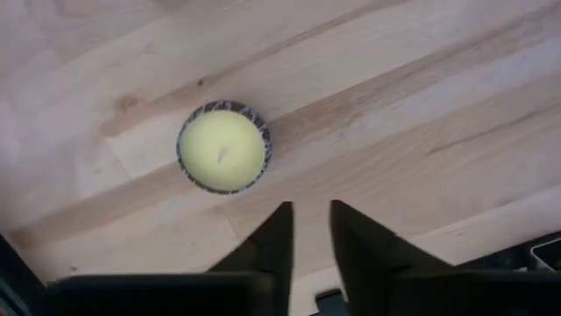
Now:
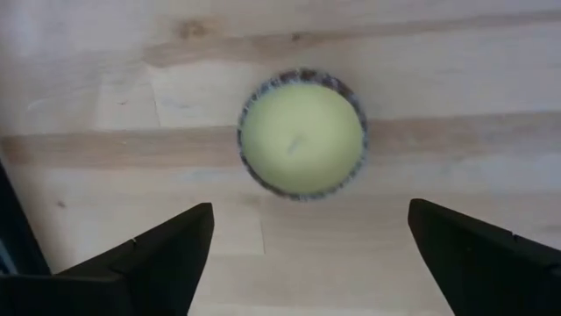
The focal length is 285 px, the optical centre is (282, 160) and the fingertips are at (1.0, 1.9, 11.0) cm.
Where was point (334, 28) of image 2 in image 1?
[223, 67]
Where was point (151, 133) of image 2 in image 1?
[124, 186]
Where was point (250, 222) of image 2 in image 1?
[222, 226]
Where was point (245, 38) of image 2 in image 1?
[167, 95]
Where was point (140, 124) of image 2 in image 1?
[115, 182]
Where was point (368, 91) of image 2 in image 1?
[265, 100]
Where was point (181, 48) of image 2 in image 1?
[125, 117]
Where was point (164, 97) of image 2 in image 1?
[125, 156]
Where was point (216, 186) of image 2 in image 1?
[188, 208]
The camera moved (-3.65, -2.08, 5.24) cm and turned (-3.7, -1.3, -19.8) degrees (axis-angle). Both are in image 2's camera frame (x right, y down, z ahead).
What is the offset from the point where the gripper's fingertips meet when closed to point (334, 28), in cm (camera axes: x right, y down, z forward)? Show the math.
In image 1: (223, 67)
Lens distortion: small
Without the rotation = (223, 67) rotated by (3.7, 1.3, 19.8) degrees = (267, 33)
Shift in x = 267 - 334 = -67 px
Pixels from centre = 267 - 282 = -15 px
Depth = (focal length * move right - pixels from centre * move ahead) / shift = (285 * (-3.65) - (-15) * 5.24) / (-67) = (-1040.25 - (-78.6)) / (-67) = -961.65 / (-67) = 14.4 cm
Right of the camera = (x - centre x) * depth / focal length = (334 - 282) * 14.4 / 285 = 2.6 cm
Down from the camera = (y - centre y) * depth / focal length = (28 - 160) * 14.4 / 285 = -6.7 cm
Offset = (right, down, depth) - fingertips = (2.6, -6.7, 14.4) - (1.0, 1.9, 11.0) = (1.6, -8.6, 3.4) cm
Between the fingers? no
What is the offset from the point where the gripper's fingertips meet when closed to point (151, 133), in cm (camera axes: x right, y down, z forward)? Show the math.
In image 1: (124, 186)
Lens distortion: small, but the shift is too small to rely on once the turn is undone
Depth ~ 18.2 cm
Right of the camera = (x - centre x) * depth / focal length = (151 - 282) * 18.2 / 285 = -8.4 cm
Down from the camera = (y - centre y) * depth / focal length = (133 - 160) * 18.2 / 285 = -1.7 cm
Offset = (right, down, depth) - fingertips = (-8.4, -1.7, 18.2) - (1.0, 1.9, 11.0) = (-9.4, -3.6, 7.2) cm
Between the fingers? no
